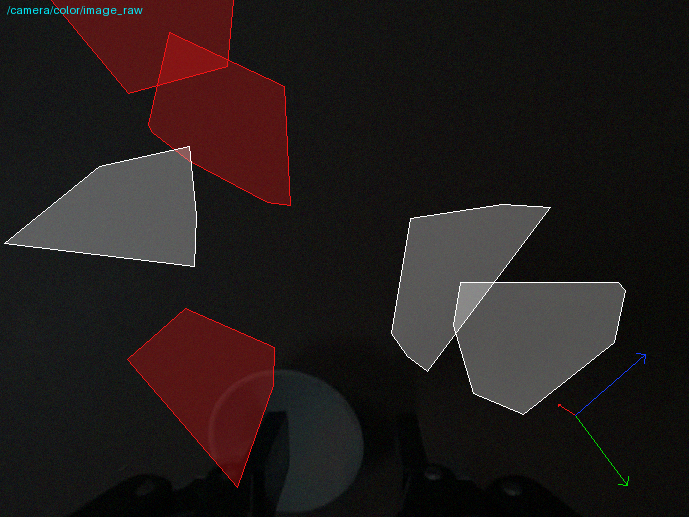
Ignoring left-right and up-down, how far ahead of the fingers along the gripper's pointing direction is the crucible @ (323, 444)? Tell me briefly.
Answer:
32 millimetres along the approach axis.
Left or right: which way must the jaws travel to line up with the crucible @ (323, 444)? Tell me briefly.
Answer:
That's left.
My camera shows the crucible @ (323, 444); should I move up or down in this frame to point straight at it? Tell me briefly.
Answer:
Down, toward the crucible @ (323, 444).
